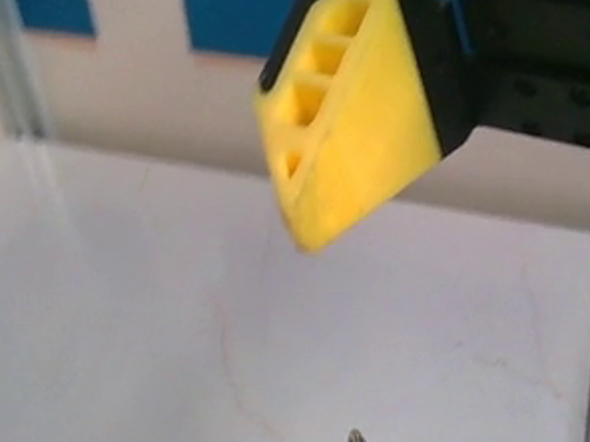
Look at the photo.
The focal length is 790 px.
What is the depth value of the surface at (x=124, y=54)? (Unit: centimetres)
Approx. 87.8 centimetres.

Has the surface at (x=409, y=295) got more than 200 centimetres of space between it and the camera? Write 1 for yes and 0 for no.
0

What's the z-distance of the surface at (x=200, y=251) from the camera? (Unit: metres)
Approx. 0.784 metres.

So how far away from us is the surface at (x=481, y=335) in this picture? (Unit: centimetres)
Approx. 67.1 centimetres.

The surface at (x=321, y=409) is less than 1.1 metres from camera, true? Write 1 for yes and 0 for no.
1

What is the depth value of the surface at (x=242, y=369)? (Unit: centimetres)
Approx. 66.3 centimetres.

